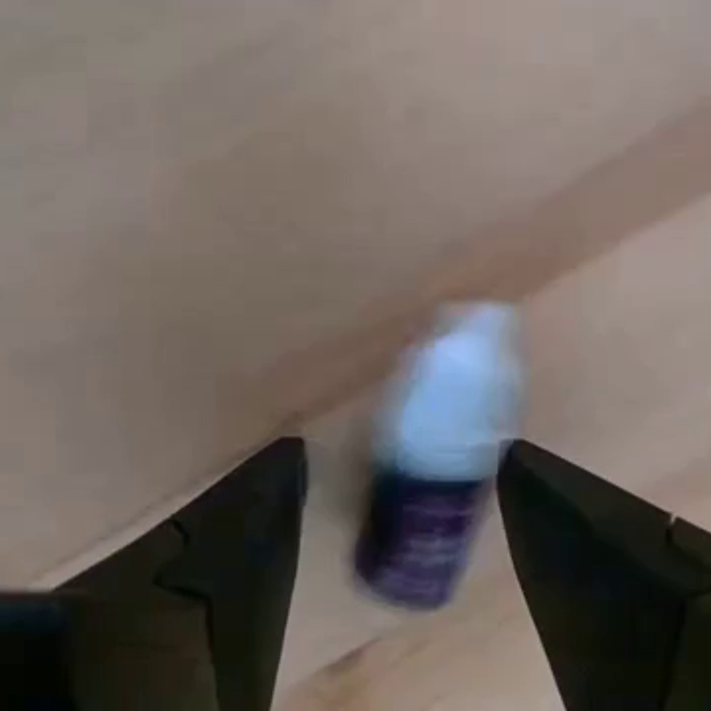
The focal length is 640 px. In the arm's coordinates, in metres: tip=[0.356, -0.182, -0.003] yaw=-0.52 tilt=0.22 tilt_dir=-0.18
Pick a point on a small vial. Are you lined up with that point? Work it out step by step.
Small vial: at (443, 423)
Where the gripper would land: (404, 473)
Error right in the picture ≈ 0.005 m
Error up in the picture ≈ 0.009 m
Picture right, in the arm's axes = (cos(yaw), sin(yaw)) = (cos(-0.52), sin(-0.52)) = (0.868, -0.497)
Picture up, in the arm's axes = (-sin(yaw), cos(yaw)) = (0.497, 0.868)
Move = error right · picture right + error up · picture up = 0.005 · (0.868, -0.497) + 0.009 · (0.497, 0.868) = (0.009, 0.005) m
Target = tip + move = (0.356, -0.182) + (0.009, 0.005) = (0.365, -0.177) m
Length of the move = √(0.009² + 0.005²) = 0.010 m
Lined up (within 0.02 m)? 0.010 < 0.02, so yes
